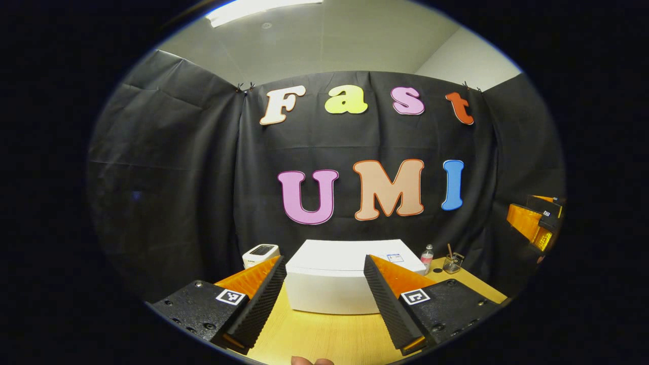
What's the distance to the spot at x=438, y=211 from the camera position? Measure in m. 0.66 m
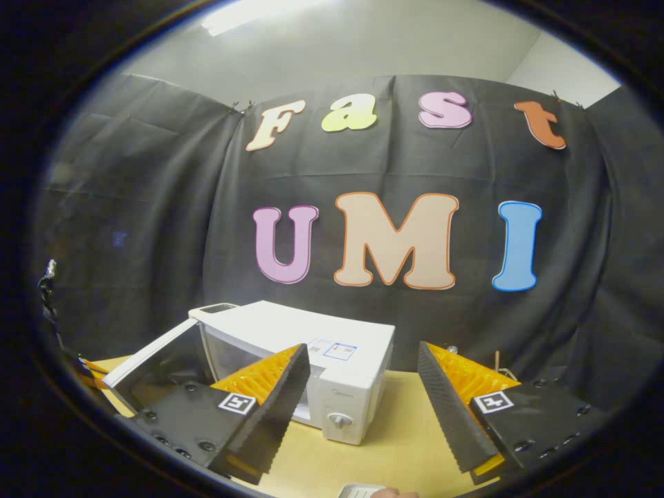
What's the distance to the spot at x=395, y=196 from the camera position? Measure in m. 0.63 m
